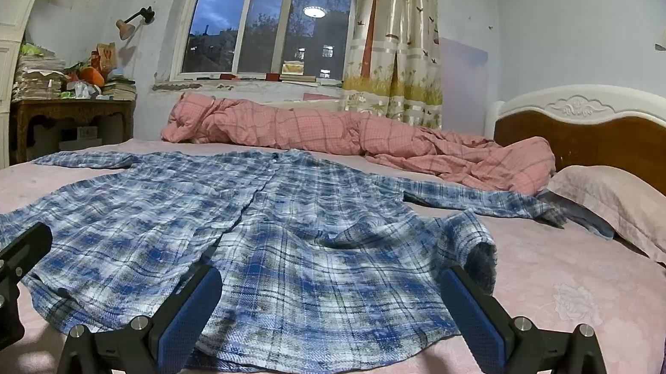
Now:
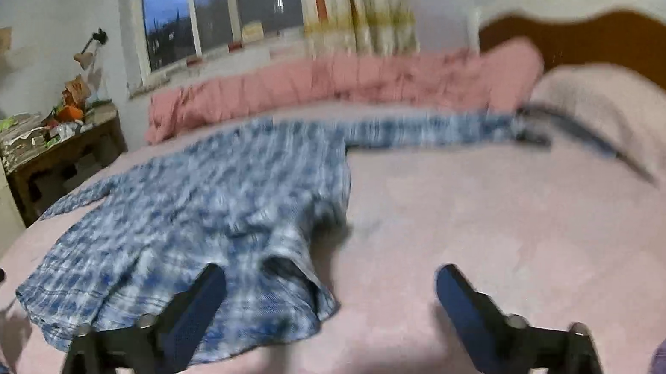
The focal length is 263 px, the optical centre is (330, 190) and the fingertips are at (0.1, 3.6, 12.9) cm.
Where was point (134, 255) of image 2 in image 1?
[210, 236]
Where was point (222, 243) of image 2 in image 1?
[324, 249]
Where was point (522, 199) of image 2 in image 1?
[559, 254]
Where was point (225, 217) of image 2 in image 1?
[309, 226]
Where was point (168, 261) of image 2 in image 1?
[274, 253]
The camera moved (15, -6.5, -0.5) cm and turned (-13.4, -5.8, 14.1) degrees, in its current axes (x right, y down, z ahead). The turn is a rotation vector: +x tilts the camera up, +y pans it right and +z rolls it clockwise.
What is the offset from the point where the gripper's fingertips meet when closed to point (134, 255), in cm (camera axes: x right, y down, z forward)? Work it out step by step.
Same point in image 1: (210, 236)
Lens distortion: too large to triangulate
Depth ≈ 24.6 cm
Right of the camera ≈ -23.7 cm
Down from the camera ≈ 7.9 cm
Offset = (right, down, depth) - fingertips = (-23.7, 7.9, 24.6) - (0.1, 3.6, 12.9) = (-23.8, 4.3, 11.7) cm
If I closed now, would that point be between the fingertips? no
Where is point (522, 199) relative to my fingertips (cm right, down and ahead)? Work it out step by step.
Same point in image 1: (559, 254)
Lens distortion: too large to triangulate
Depth ≈ 24.8 cm
Right of the camera ≈ 22.4 cm
Down from the camera ≈ 1.0 cm
Offset = (right, down, depth) - fingertips = (22.4, 1.0, 24.8) - (0.1, 3.6, 12.9) = (22.3, -2.6, 11.9) cm
If I closed now, would that point be between the fingertips? no
